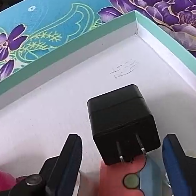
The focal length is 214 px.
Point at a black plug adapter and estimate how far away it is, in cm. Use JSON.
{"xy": [121, 120], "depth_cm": 11.9}
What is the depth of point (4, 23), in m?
0.291
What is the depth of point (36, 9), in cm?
29.4
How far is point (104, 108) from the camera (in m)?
0.137
